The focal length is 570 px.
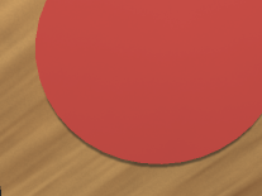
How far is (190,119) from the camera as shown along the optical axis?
0.752 feet

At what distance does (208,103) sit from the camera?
0.742 ft

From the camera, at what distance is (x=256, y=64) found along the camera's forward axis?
0.219m

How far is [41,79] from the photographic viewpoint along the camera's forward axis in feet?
0.730

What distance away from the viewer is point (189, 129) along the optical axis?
0.231m
